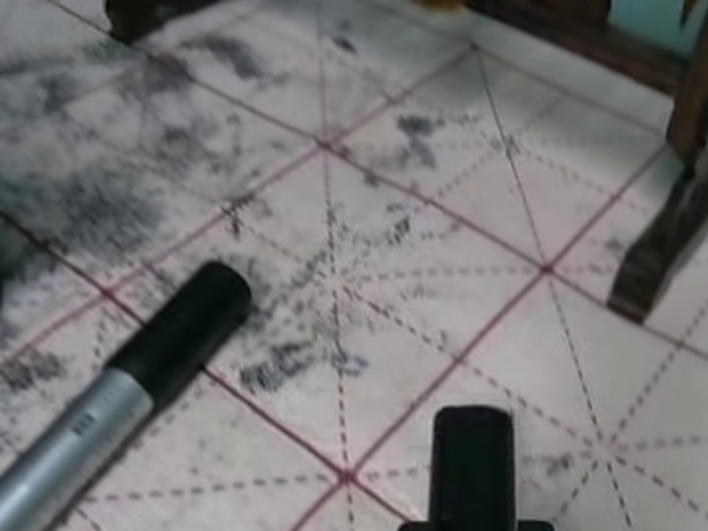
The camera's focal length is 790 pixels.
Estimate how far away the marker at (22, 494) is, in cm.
18.1
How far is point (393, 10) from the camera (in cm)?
37.1
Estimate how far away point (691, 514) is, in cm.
20.2
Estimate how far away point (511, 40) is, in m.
0.360
